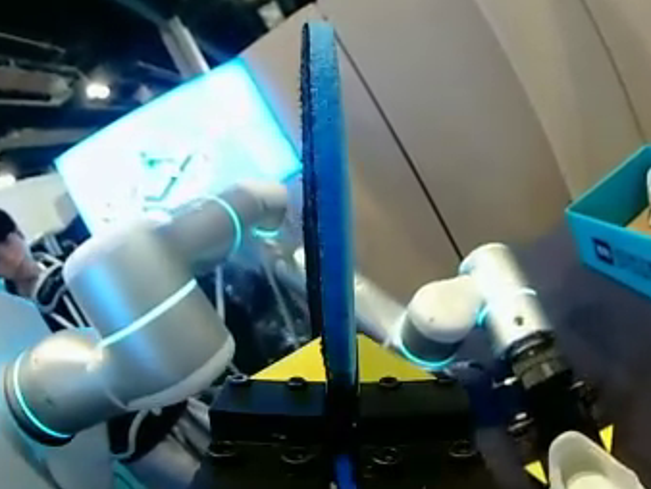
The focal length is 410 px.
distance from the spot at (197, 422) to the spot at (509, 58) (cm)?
195.4 centimeters.
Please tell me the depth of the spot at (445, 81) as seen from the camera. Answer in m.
1.742 meters.
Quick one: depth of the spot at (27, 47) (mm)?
3917 millimeters.
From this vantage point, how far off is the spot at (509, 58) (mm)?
1602 millimeters.
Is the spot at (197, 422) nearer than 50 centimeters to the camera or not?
No.
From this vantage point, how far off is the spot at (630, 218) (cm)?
74.9 centimeters.
